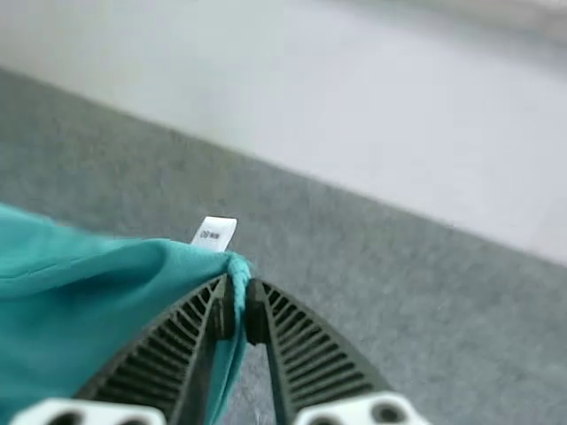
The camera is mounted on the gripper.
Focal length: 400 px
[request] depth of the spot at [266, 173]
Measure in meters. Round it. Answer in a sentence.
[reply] The depth is 0.51 m.
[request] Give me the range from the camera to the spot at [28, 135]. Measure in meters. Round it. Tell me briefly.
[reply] Depth: 0.48 m.
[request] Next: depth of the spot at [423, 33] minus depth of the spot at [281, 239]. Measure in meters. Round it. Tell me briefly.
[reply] Roughly -0.07 m.
